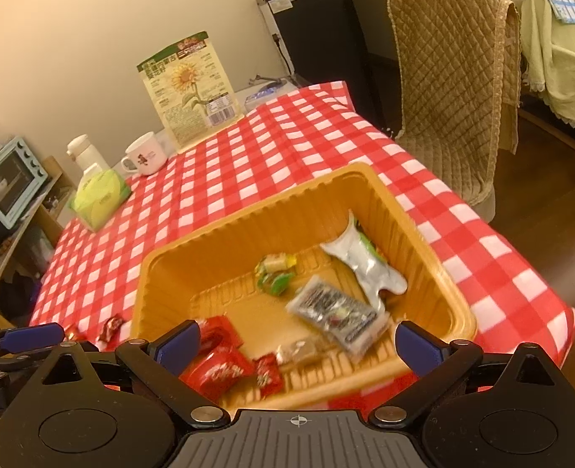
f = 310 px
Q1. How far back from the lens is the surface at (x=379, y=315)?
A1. approx. 0.246 m

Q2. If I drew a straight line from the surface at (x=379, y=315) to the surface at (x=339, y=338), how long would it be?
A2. approx. 0.039 m

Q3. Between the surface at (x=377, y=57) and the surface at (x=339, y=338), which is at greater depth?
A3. the surface at (x=377, y=57)

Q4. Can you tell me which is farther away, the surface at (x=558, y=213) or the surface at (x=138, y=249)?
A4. the surface at (x=558, y=213)

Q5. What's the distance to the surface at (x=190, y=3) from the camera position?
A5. approx. 1.018 m

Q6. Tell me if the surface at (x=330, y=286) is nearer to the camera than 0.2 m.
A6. no

